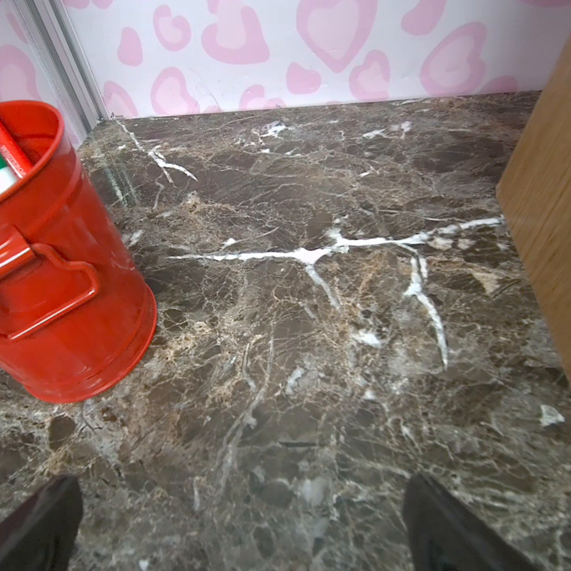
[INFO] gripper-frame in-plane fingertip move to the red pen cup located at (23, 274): 81 millimetres left / 37 millimetres up
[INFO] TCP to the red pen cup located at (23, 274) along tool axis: 57 millimetres
